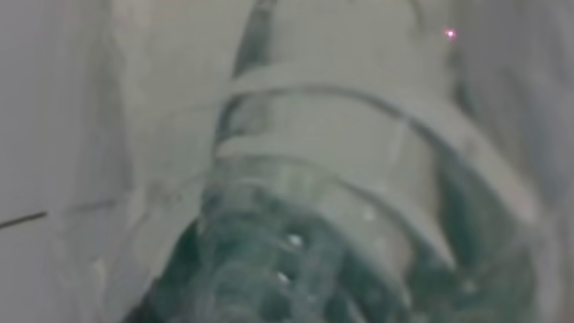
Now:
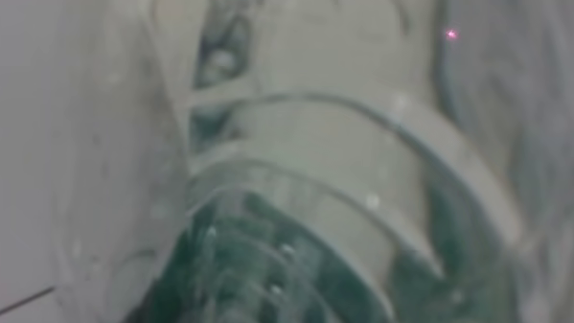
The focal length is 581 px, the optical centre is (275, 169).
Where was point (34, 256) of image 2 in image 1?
out of view
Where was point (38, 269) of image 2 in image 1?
out of view
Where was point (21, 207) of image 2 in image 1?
out of view
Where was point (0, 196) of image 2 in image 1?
out of view
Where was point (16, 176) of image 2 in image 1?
out of view
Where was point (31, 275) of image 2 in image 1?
out of view
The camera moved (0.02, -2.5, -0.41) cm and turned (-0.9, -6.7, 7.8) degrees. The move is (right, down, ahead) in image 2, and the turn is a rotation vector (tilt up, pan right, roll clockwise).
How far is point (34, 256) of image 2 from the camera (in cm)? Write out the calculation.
Same point in image 1: out of view, so can't triangulate
Estimated depth ≈ 46.4 cm
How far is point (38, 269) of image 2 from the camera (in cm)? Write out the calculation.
Same point in image 1: out of view, so can't triangulate
Estimated depth ≈ 46.7 cm
